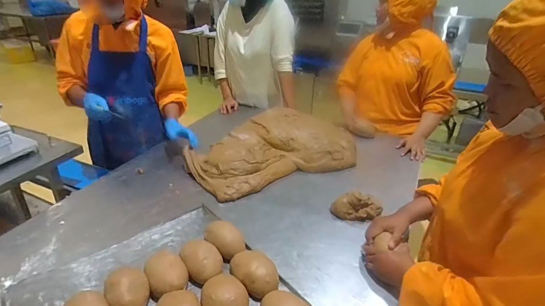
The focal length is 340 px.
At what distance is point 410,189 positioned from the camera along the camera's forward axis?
1275 mm

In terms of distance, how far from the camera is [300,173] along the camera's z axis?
4.345 ft

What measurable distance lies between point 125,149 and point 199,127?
0.496 meters

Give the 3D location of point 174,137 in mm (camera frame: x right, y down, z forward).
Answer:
(-403, -63, 1385)

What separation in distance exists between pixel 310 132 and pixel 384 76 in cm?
55.5

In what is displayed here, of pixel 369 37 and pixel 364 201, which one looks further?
pixel 369 37

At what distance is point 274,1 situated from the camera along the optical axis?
172.6 centimetres

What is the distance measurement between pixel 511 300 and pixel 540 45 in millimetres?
415

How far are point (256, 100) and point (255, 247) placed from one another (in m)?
1.192

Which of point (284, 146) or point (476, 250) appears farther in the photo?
point (284, 146)

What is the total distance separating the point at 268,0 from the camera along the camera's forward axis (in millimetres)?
1764

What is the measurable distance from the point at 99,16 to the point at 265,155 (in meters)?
0.846

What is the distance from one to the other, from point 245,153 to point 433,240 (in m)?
0.703

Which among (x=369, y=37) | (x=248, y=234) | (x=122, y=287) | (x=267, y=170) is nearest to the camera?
(x=122, y=287)

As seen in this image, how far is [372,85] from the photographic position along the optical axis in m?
1.681

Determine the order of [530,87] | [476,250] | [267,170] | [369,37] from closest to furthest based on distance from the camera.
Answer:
[530,87]
[476,250]
[267,170]
[369,37]

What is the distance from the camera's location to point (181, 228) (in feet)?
3.357

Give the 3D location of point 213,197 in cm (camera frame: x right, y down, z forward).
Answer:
(-20.1, 15.2, 115.3)

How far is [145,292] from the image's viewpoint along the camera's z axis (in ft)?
2.523

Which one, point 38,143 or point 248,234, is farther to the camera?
point 38,143

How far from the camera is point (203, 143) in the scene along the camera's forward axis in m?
1.962

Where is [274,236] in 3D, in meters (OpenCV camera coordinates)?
(0.007, 0.248, 1.000)

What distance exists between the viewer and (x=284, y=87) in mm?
1898
